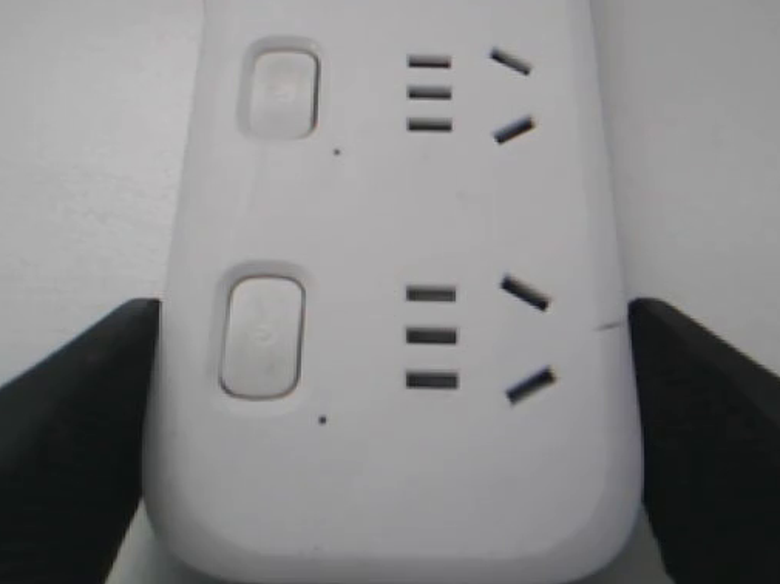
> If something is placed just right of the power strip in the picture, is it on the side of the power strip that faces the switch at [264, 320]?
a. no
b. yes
a
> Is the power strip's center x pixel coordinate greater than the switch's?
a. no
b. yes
b
